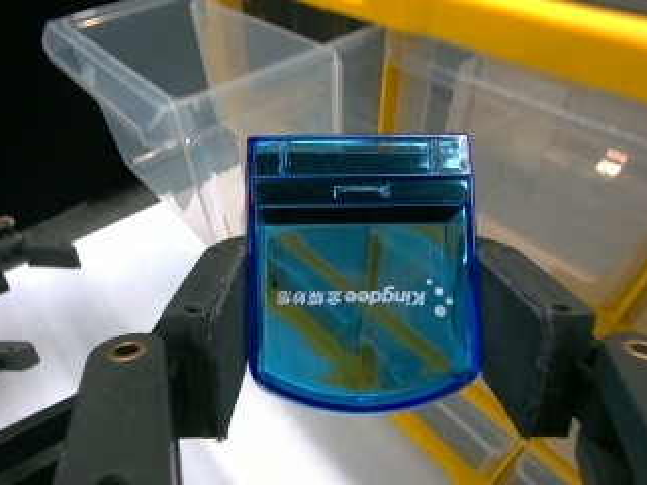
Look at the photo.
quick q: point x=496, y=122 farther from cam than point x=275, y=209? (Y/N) Y
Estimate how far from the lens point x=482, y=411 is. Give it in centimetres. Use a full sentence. In this image, the depth of point x=482, y=411 is roughly 25.2 centimetres.
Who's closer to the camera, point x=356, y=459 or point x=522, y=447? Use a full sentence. Between point x=356, y=459 and point x=522, y=447, the lens is nearest to point x=522, y=447.
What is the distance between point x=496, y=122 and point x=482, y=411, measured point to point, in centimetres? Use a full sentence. Taking depth into account, point x=496, y=122 and point x=482, y=411 are 16.7 centimetres apart.
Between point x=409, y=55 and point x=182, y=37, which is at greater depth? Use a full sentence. Ranking point x=409, y=55 and point x=182, y=37 by depth, the farther comes out as point x=182, y=37.
